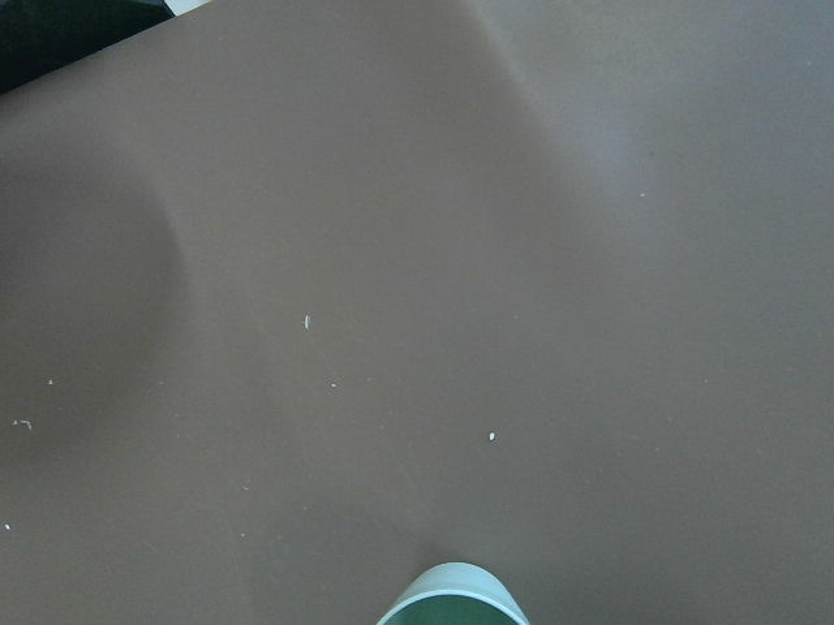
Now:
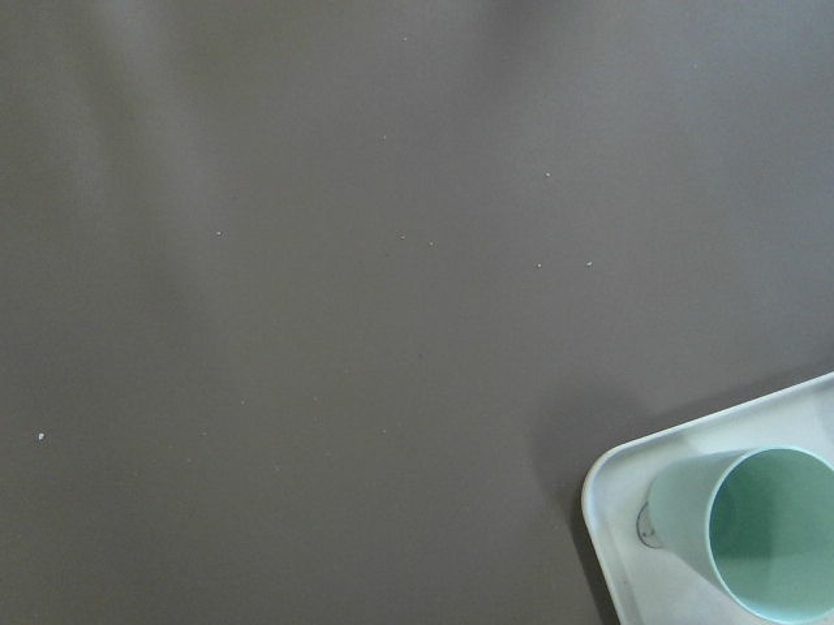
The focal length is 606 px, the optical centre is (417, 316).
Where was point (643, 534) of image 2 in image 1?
out of view
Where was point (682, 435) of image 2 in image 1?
out of view
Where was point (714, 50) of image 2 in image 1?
out of view
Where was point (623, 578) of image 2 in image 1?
out of view
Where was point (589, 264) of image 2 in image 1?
out of view
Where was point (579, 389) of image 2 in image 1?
out of view
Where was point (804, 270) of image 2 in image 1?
out of view
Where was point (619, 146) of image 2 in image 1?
out of view
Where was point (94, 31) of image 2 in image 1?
out of view
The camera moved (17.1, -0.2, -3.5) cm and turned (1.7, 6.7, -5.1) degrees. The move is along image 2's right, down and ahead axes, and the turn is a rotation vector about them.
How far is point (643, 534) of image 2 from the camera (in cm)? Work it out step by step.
Match in image 1: out of view, so can't triangulate
Depth by eye ≈ 34.3 cm
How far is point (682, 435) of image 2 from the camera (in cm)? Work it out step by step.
Match in image 1: out of view, so can't triangulate
Depth by eye ≈ 35.2 cm
